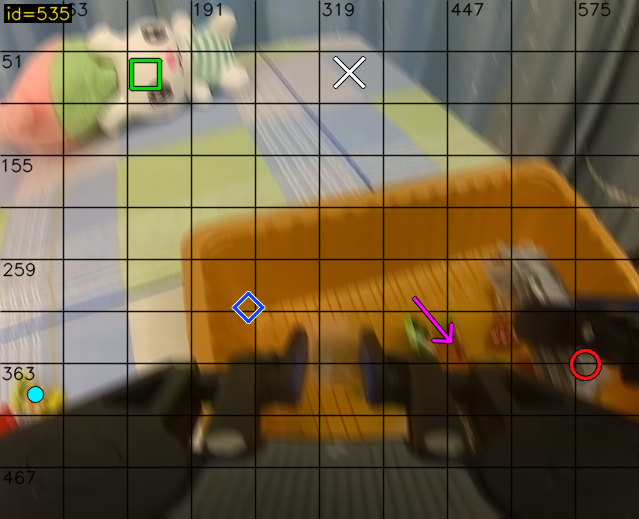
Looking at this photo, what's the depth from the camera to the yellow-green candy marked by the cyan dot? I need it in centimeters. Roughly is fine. 19 cm
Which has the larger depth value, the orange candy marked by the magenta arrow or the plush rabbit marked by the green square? the plush rabbit
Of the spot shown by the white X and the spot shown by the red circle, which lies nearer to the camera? the spot shown by the red circle
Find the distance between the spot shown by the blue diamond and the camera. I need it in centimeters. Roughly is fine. 24 cm
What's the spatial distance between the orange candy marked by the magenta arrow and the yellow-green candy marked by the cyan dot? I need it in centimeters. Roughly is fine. 28 cm
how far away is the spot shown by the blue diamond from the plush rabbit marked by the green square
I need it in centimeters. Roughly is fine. 30 cm
